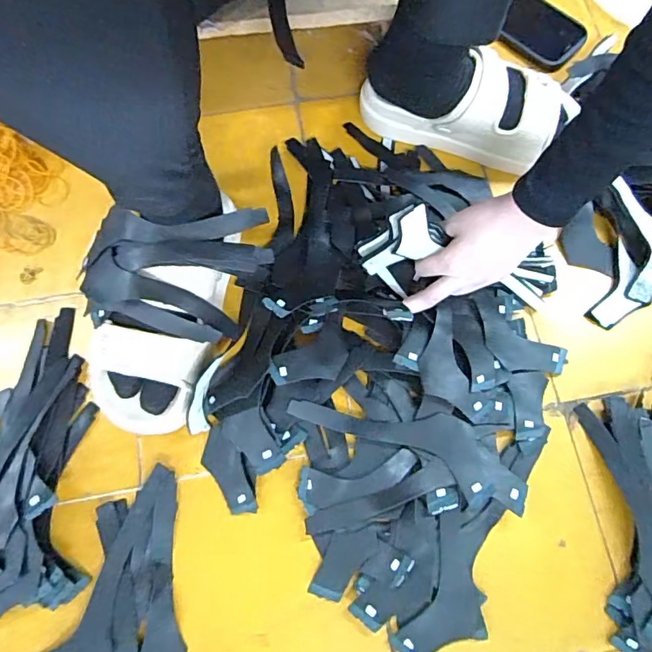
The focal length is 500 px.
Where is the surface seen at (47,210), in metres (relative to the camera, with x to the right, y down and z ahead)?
(-0.302, -0.128, 0.553)

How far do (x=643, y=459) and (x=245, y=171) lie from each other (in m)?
0.49

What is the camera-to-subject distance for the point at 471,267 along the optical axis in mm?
446

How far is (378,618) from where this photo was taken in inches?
16.53

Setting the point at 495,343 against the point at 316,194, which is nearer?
the point at 495,343

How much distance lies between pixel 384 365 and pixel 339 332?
0.182 ft

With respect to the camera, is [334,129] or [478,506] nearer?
[478,506]

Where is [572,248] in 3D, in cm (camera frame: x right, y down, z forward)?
(26.8, -8.5, 51.9)

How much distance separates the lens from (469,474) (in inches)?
17.25

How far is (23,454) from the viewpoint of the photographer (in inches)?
18.28

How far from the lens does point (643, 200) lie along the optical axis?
48.4cm

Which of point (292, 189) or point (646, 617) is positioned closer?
point (646, 617)

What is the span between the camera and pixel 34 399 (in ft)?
1.59

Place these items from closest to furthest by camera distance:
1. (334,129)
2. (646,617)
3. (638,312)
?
1. (646,617)
2. (638,312)
3. (334,129)

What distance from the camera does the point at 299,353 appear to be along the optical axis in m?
0.47

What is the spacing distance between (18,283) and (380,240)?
37.7cm

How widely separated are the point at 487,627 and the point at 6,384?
491mm

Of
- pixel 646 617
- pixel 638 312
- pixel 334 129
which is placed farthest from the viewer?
pixel 334 129

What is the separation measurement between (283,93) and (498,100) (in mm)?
257

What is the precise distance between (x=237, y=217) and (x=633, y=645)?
0.47 meters

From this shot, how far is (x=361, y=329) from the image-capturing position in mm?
502

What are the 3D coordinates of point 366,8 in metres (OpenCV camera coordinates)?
(0.041, -0.326, 0.486)

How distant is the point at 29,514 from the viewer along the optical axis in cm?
44.7
